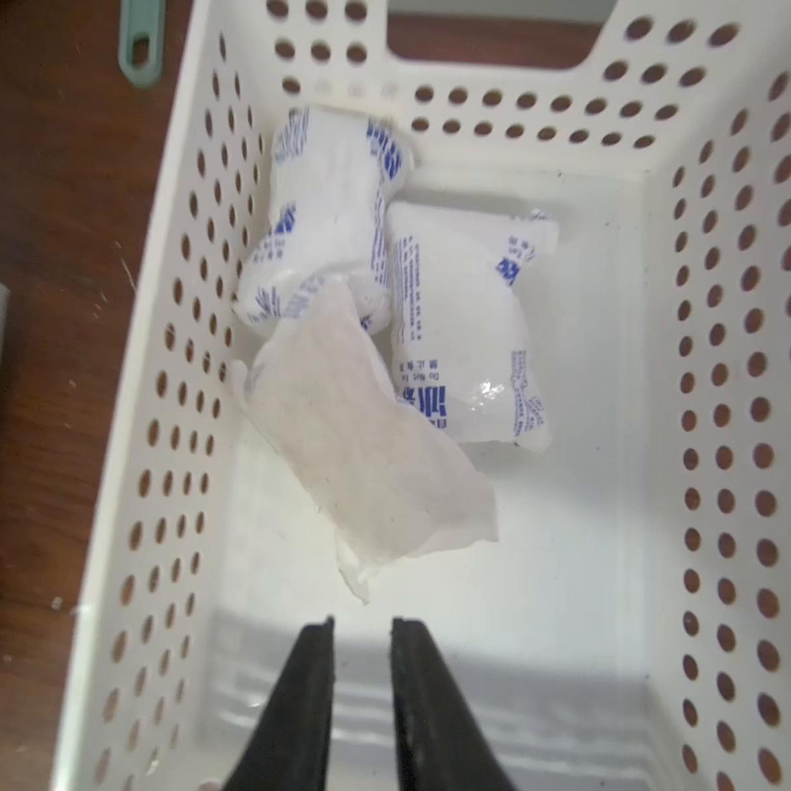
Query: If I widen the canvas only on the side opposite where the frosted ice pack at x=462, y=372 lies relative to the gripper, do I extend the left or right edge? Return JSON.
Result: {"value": "left"}
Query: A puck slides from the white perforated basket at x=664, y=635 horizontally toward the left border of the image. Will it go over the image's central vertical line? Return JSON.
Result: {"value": "yes"}
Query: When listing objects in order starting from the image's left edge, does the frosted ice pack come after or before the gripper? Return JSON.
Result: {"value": "after"}
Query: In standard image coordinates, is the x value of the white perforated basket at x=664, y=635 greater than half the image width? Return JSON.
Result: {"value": "yes"}
